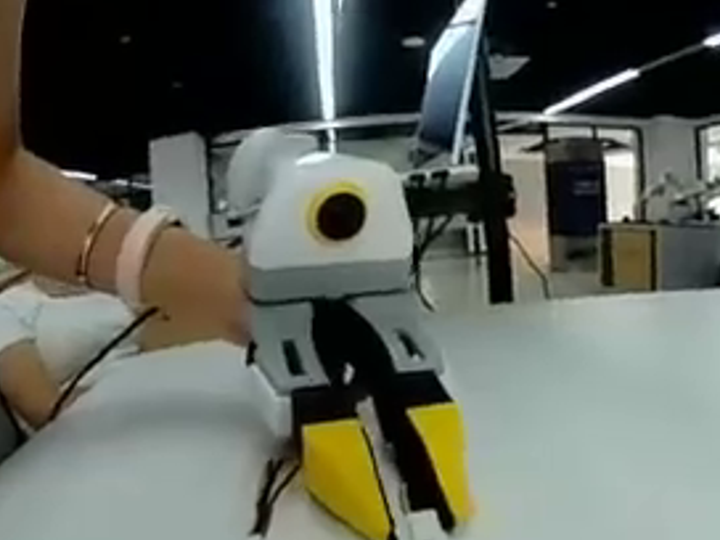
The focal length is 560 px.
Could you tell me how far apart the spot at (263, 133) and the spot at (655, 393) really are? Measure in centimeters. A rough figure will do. 25 centimeters.
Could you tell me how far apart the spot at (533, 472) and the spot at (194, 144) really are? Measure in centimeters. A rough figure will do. 596 centimeters.
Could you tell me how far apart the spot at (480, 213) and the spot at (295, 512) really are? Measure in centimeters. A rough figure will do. 60 centimeters.
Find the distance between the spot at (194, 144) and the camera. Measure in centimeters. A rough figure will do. 569 centimeters.
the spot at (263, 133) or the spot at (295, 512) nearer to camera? The spot at (295, 512).
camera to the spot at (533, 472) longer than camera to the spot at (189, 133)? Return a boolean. False
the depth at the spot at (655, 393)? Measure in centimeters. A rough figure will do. 28 centimeters.
